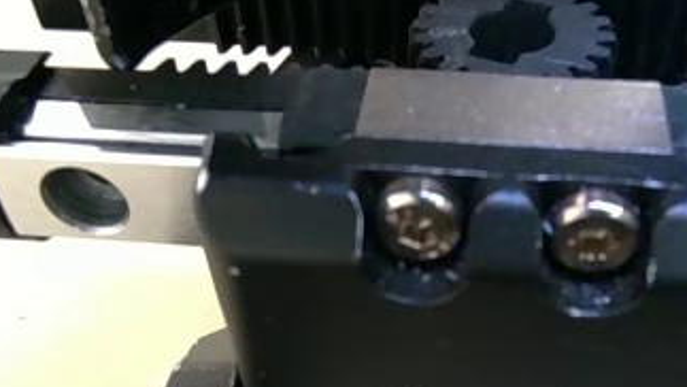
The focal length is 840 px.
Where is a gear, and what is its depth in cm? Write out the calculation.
Pixel: (530, 28)
Opposite edges: (416, 20), (615, 35)
Apparent size = √((615 - 416)² + (35 - 20)²) = 200 px
True size ≈ 1.6 cm
Depth = focal length · true size / apparent size = 840 · 1.6 / 200 = 6.7 cm
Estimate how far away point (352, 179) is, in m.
0.054
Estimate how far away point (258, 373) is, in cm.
6.1
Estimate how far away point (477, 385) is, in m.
0.061
